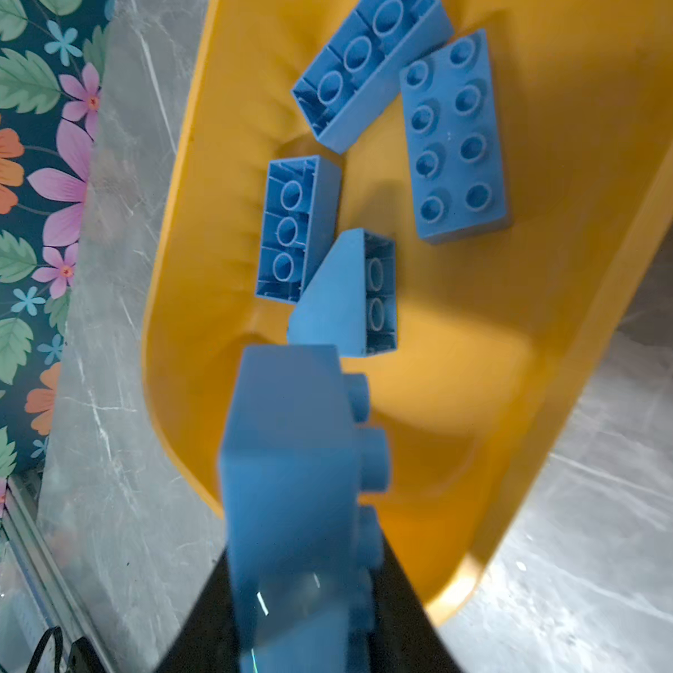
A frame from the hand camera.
Q: Suppose the robot is aiming for the blue lego seen at (450, 111) but is positioned above the blue brick seen at (303, 179) by mistake. To fix this, should it move right or left?
(a) right
(b) left
A: (a) right
Q: If this photo were rotated 90 degrees counterclockwise, would the blue lego seen at (450, 111) be below or above the blue brick seen at (303, 179)?
(a) below
(b) above
A: (b) above
